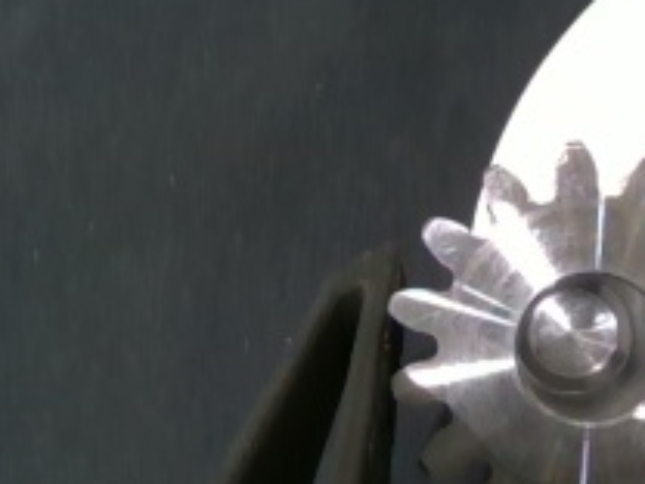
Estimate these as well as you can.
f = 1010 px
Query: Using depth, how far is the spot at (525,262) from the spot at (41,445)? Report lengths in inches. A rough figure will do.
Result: 4
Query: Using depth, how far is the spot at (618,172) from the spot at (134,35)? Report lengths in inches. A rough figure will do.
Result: 3
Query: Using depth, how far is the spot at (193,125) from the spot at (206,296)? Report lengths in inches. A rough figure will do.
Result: 1
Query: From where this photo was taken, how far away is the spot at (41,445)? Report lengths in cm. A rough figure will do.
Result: 16
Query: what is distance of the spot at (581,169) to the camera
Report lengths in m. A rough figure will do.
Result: 0.10
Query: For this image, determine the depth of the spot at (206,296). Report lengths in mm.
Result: 161
